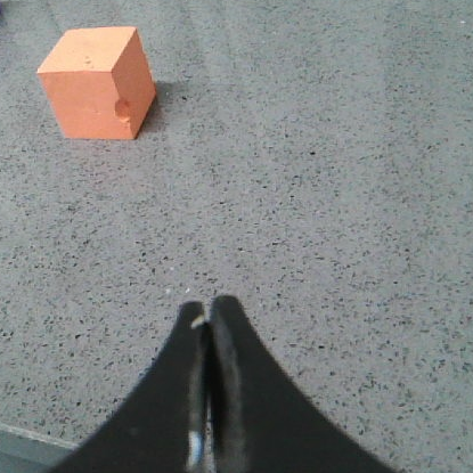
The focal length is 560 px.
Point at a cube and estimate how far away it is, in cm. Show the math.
Location: (98, 84)
Edges: (93, 29), (100, 138)
Span in the image = √((100 − 93)² + (138 − 29)²) = 109 px
Actual span ≈ 8.3 cm
Distance = focal length × actual span / span in the image = 560 × 8.3 / 109 = 42.6 cm
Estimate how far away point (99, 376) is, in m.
0.292
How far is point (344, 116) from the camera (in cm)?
40.4
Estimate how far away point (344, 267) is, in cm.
31.2
